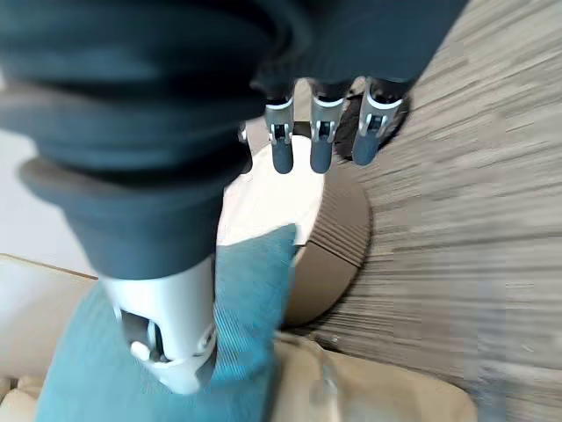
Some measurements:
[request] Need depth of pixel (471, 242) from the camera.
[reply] Measured from the camera, pixel (471, 242) is 605 mm away.
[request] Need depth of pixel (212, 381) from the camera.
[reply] Measured from the camera, pixel (212, 381) is 188 mm away.
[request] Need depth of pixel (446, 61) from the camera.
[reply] Measured from the camera, pixel (446, 61) is 845 mm away.
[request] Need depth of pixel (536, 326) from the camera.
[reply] Measured from the camera, pixel (536, 326) is 480 mm away.
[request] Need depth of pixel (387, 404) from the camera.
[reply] Measured from the camera, pixel (387, 404) is 291 mm away.
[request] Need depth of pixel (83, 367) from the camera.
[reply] Measured from the camera, pixel (83, 367) is 296 mm away.
